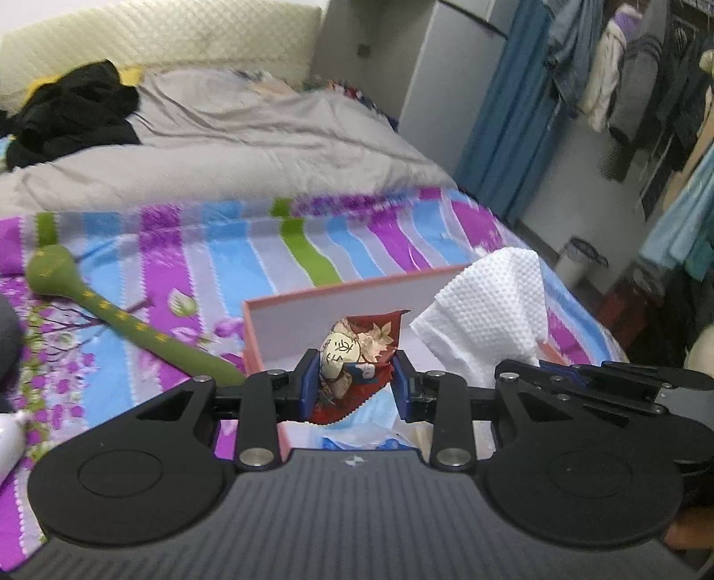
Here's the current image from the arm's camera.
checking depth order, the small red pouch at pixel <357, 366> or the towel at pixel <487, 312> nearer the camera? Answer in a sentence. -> The nearer one is the small red pouch.
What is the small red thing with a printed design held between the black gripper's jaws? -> It looks like a small red packet or pouch with a cream and brown printed design.
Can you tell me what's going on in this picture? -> A black gripper holds a small red patterned packet over a white box with a pinkish-orange rim on a colourful striped cloth, while another gripper on the right holds a white textured cloth, in a bedroom with hanging clothes.
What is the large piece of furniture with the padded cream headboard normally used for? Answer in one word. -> Sleeping
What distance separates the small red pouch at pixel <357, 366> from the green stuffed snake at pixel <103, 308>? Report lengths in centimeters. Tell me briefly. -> Close to 41.8 centimeters.
